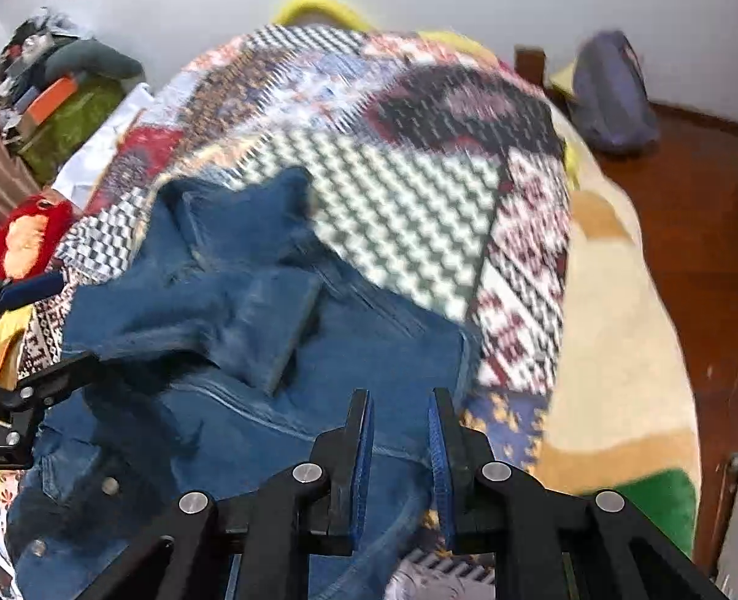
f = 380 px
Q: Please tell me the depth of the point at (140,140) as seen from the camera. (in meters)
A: About 0.562 m.
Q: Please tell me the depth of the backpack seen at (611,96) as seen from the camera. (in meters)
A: About 0.954 m.
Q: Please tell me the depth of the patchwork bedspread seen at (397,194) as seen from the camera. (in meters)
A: About 0.354 m.
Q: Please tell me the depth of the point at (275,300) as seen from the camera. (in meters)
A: About 0.298 m.
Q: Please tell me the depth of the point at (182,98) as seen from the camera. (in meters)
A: About 0.582 m.
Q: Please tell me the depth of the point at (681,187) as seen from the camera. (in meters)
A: About 0.965 m.
